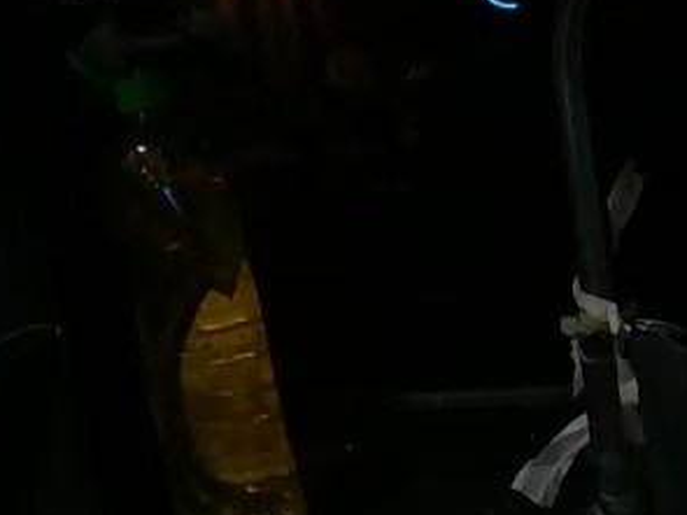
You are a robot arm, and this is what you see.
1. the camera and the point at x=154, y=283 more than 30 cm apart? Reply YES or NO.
YES.
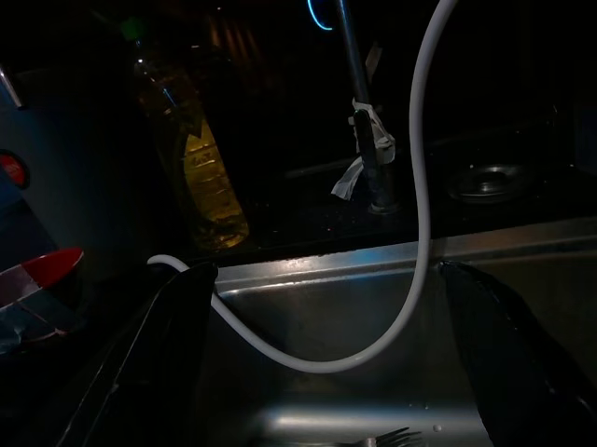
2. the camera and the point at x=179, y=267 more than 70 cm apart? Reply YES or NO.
NO.
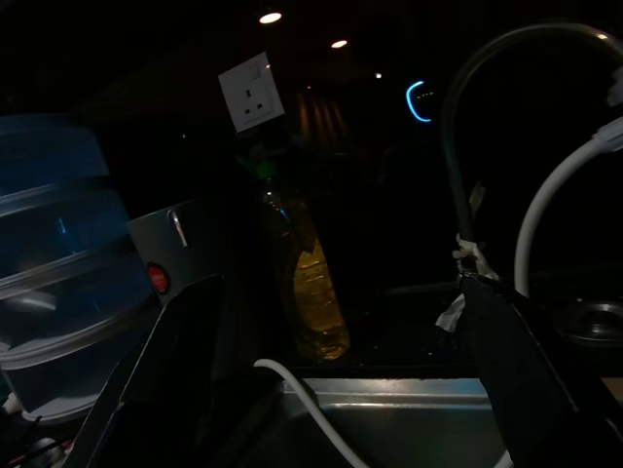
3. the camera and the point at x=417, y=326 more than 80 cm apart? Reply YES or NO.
NO.
